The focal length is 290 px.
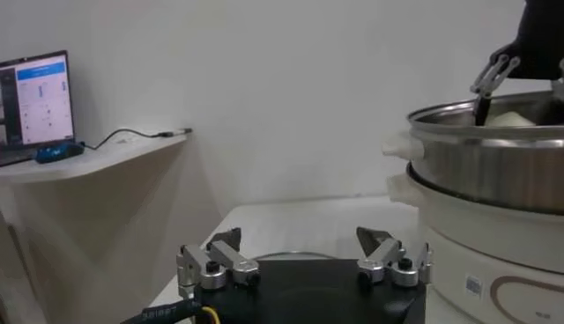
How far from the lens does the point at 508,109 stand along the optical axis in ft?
1.358

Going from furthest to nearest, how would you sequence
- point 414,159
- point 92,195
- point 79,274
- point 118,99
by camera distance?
point 79,274, point 92,195, point 118,99, point 414,159

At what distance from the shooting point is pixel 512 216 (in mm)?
248

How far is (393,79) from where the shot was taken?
638 mm

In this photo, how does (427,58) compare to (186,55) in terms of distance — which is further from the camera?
(186,55)

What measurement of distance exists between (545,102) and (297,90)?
1.457ft

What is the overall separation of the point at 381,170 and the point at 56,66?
2.848 feet

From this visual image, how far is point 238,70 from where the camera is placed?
69.6 centimetres

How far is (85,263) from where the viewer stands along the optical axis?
0.960 metres

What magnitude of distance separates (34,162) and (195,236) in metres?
0.421

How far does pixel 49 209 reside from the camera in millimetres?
922

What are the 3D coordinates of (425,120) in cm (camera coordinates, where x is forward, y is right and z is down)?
(41.0, 20.2, -6.6)

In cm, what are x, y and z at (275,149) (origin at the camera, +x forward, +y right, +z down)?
(73.3, -1.7, -4.4)

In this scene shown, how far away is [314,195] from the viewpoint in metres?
0.748

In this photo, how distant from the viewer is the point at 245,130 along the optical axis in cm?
73.4

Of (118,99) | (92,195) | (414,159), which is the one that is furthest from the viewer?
(92,195)

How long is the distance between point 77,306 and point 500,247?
1.277 meters

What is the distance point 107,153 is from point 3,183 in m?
0.161

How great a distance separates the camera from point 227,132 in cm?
74.4

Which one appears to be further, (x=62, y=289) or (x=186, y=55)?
(x=62, y=289)

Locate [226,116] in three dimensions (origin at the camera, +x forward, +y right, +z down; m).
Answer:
(0.732, -0.139, -0.126)

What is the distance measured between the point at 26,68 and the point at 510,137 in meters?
1.049

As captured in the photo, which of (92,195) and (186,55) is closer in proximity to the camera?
(186,55)
